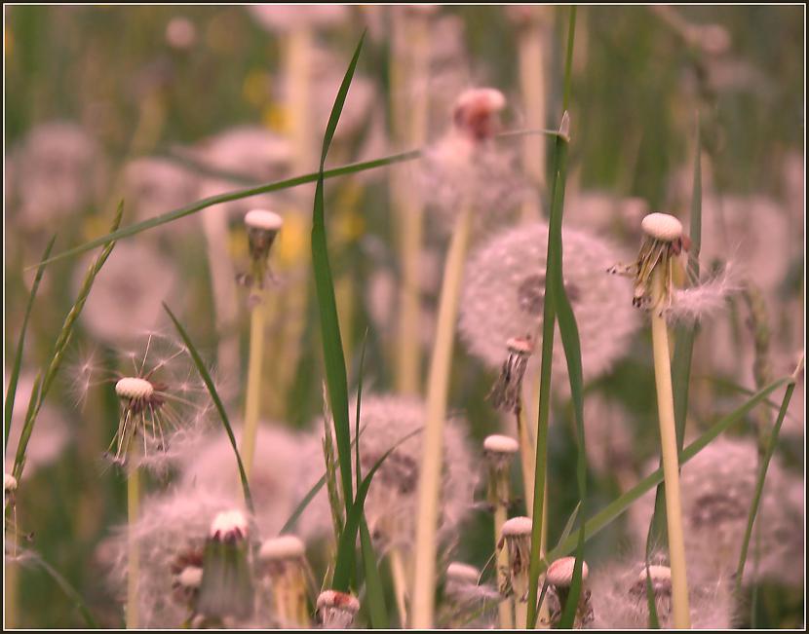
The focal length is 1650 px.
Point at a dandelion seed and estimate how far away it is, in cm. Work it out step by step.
Location: (522, 299)
Endpoints: (464, 283), (635, 315)
Apparent span = √((635 − 464)² + (315 − 283)²) = 174 px
Real span ≈ 5.1 cm
Depth = focal length × real span ÷ apparent span = 1650 × 5.1 ÷ 174 = 48.4 cm
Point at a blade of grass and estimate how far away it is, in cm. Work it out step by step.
Location: (251, 192)
Endpoints: (29, 266), (556, 133)
Apparent span = √((556 − 29)² + (266 − 133)²) = 544 px
Real span ≈ 12.2 cm
Depth = focal length × real span ÷ apparent span = 1650 × 12.2 ÷ 544 = 37.0 cm
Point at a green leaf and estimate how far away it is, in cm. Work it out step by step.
Location: (331, 306)
Endpoints: (343, 590), (363, 37)
Apparent span = √((363 − 343)² + (590 − 37)²) = 553 px
Real span ≈ 12.2 cm
Depth = focal length × real span ÷ apparent span = 1650 × 12.2 ÷ 553 = 36.4 cm
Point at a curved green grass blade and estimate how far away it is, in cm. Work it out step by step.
Location: (61, 349)
Endpoints: (13, 473), (122, 201)
Apparent span = √((122 − 13)² + (473 − 201)²) = 293 px
Real span ≈ 6.7 cm
Depth = focal length × real span ÷ apparent span = 1650 × 6.7 ÷ 293 = 37.7 cm
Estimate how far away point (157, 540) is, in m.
0.431
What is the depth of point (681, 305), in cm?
37.2
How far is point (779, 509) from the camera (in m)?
0.533
